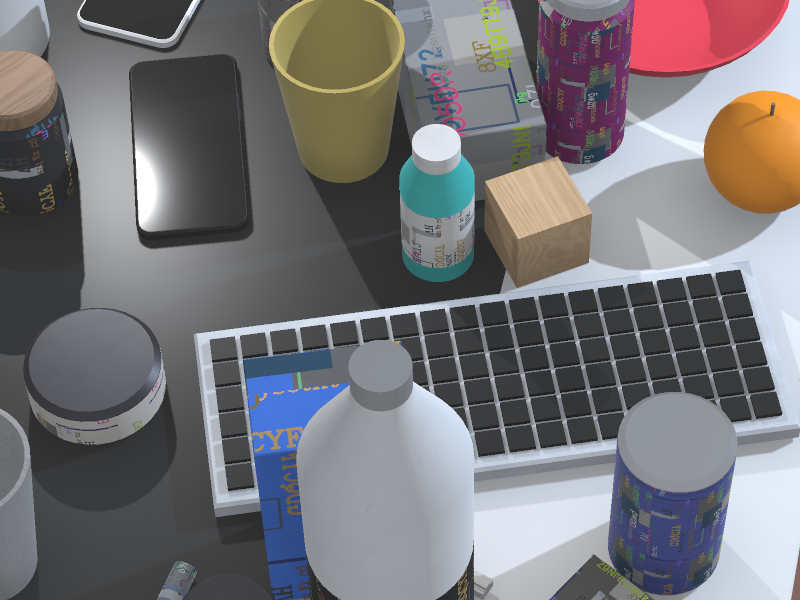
Operator: Which of the spot at (661, 500) and the phone located at (188, 147) is at the front, depth-wise?
Robot: It's the spot at (661, 500).
Operator: What is the distance between the camera and the cup located at (337, 60)? A rough figure will do.
Robot: That's 1.6 metres.
Operator: Depth of the keyboard located at (532, 368) from the viewer? A rough figure will do.
Robot: Somewhere near 1.5 metres.
Operator: What is the depth value of the can located at (94, 376)? A rough figure will do.
Robot: About 1.4 metres from the camera.
Operator: Tell me the distance from the viewpoint to the spot at (321, 4). A rough figure will do.
Robot: I'd say 1.5 metres.
